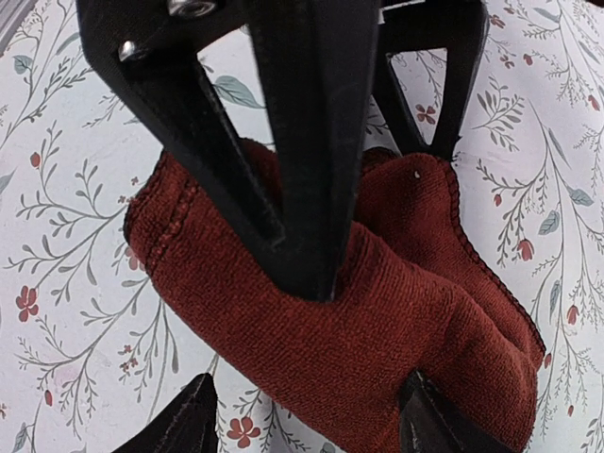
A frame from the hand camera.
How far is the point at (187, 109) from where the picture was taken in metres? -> 0.060 m
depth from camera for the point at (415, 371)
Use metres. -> 0.083 m
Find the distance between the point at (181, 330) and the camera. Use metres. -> 0.121 m
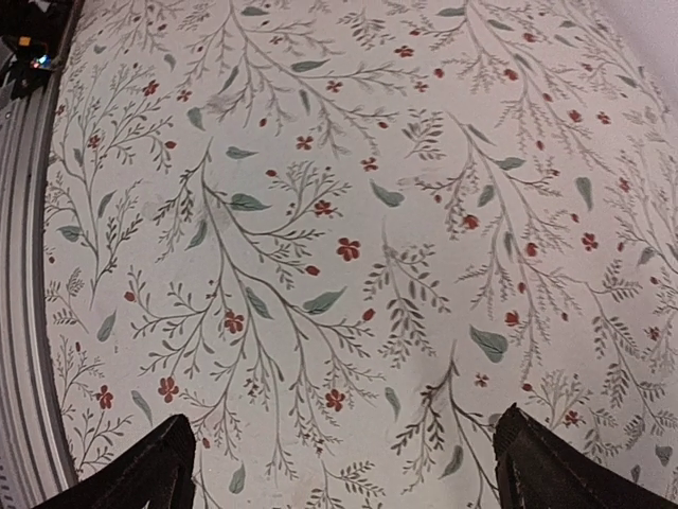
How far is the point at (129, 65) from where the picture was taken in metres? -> 0.311 m
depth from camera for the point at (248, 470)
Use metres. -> 0.216 m
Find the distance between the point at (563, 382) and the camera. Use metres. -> 0.224 m
